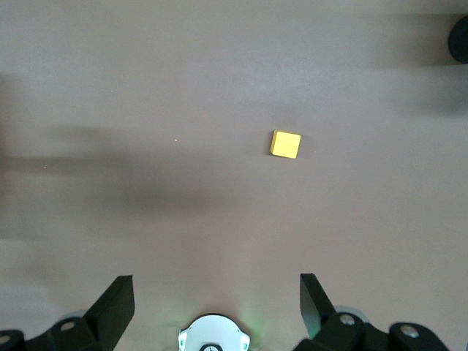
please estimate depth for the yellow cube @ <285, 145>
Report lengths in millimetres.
approximately 585 mm
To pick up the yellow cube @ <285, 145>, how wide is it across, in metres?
approximately 0.056 m
